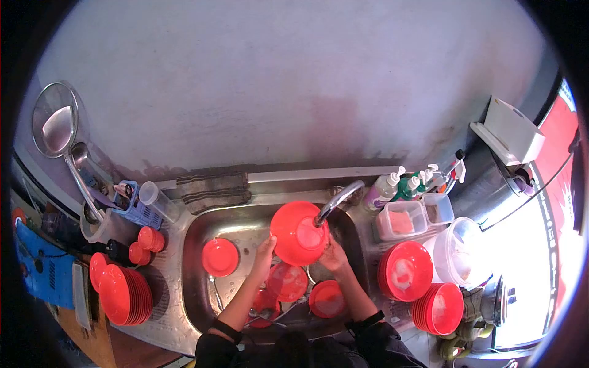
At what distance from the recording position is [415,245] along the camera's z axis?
428mm

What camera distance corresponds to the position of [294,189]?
571mm

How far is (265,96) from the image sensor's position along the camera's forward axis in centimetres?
39.7

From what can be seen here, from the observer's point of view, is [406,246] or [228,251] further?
[228,251]

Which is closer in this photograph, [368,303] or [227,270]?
[368,303]

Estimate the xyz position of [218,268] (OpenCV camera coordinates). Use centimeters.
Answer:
(-28.9, 28.8, 59.6)

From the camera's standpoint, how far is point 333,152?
626mm

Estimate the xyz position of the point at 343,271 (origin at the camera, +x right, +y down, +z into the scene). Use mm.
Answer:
(115, 209, 433)

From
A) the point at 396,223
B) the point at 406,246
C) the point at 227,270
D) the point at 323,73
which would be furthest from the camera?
the point at 227,270

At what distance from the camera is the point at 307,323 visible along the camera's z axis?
1.679 ft

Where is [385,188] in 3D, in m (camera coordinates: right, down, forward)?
(0.257, 0.000, 0.512)

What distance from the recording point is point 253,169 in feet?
2.075

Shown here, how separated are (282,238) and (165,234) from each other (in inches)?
15.69

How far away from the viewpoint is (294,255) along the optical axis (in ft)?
1.471

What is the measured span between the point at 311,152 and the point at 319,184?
5.03 inches

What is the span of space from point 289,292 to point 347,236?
29.8cm

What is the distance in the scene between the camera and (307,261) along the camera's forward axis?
46.5cm

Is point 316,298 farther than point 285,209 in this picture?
Yes

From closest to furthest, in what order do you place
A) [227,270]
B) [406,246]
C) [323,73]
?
[323,73]
[406,246]
[227,270]

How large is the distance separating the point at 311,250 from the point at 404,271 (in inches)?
11.57

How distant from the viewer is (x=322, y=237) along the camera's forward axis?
1.488 ft

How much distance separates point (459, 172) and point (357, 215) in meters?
0.399

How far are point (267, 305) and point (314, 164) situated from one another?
0.527m
